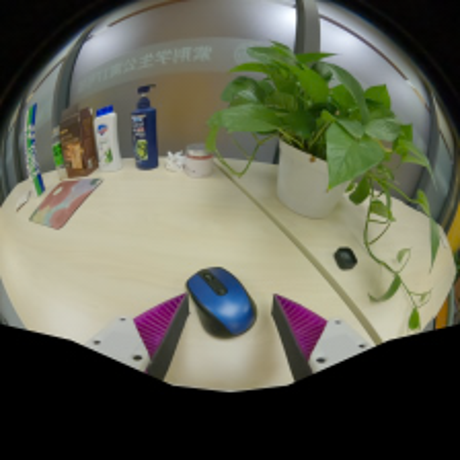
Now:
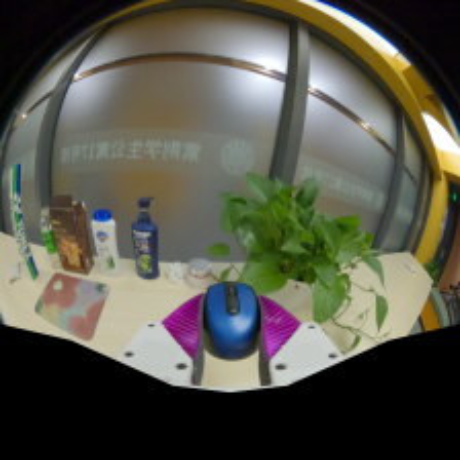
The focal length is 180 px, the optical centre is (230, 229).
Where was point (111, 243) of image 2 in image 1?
[111, 135]
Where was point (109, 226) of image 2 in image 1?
[109, 118]
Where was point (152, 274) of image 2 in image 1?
[149, 162]
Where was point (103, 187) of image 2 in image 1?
[116, 98]
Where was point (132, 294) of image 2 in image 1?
[122, 183]
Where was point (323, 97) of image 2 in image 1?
out of view
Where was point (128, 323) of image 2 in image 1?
[104, 207]
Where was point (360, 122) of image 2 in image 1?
out of view
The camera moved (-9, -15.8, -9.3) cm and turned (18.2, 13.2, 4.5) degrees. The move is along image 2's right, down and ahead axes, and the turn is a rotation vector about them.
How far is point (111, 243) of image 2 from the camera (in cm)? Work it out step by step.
Same point in image 1: (111, 135)
Lens distortion: too large to triangulate
Depth ~ 41.8 cm
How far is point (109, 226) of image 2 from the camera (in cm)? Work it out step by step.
Same point in image 1: (109, 118)
Lens distortion: too large to triangulate
Depth ~ 39.9 cm
